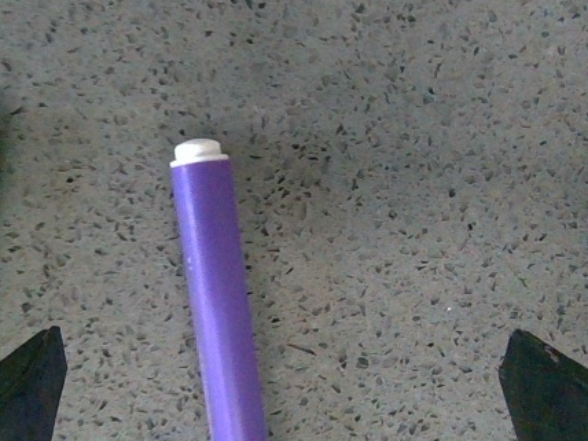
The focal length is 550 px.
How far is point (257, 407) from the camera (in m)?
0.14
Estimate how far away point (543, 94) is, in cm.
14.4
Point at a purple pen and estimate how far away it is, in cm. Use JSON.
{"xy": [199, 166], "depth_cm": 13.4}
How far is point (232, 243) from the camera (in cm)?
14.0
